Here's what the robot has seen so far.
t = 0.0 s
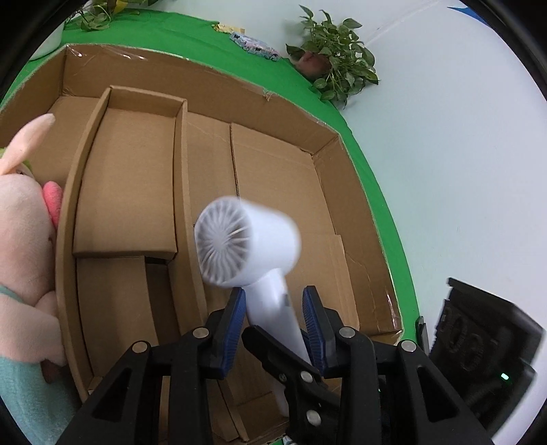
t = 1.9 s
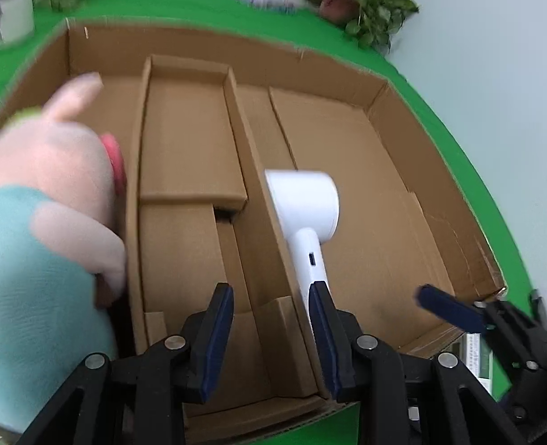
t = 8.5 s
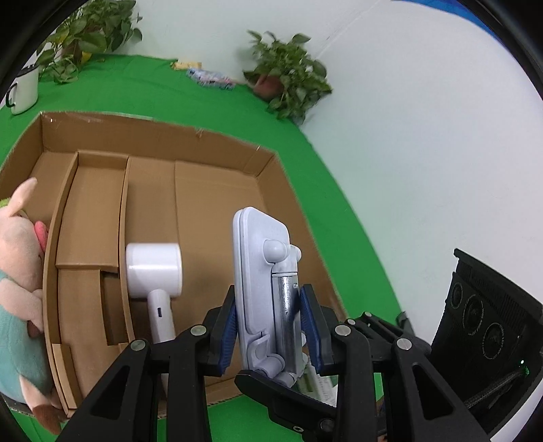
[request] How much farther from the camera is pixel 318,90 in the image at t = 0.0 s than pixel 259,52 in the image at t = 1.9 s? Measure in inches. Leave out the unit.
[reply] 15.3
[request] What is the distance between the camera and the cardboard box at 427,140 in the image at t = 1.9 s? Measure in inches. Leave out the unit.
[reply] 12.3
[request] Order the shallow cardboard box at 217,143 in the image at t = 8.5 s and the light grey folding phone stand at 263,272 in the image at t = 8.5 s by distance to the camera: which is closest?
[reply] light grey folding phone stand
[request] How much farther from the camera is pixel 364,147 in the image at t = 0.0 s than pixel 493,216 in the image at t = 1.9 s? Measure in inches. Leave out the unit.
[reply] 9.0
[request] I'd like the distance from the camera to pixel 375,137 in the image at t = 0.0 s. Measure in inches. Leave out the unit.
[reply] 26.5
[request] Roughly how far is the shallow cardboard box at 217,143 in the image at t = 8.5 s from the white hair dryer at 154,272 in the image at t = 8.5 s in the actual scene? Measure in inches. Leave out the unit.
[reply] 9.8
